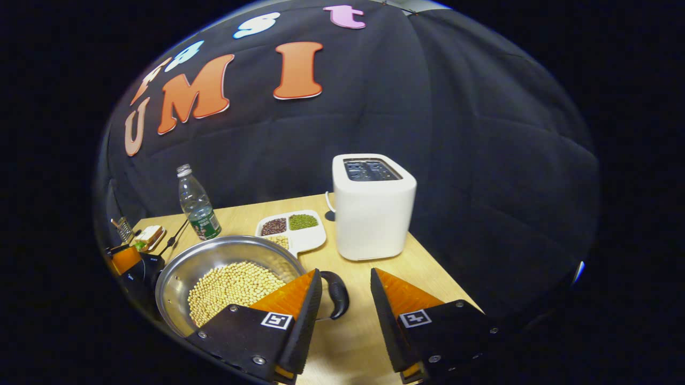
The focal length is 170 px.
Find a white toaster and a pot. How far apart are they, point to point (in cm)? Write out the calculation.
White toaster: pixel (373, 206), depth: about 21.9 cm
Pot: pixel (214, 256), depth: about 22.4 cm
Gap across the image: about 29.1 cm
Depth gap = 22.4 - 21.9 = 0.5 cm
Straight-line distance = sqrt(gap across the image^2 + depth gap^2) = sqrt(29.1^2 + 0.5^2) = 29.1 cm
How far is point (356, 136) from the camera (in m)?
0.559
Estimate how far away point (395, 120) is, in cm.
55.9
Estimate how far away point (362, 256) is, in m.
0.259
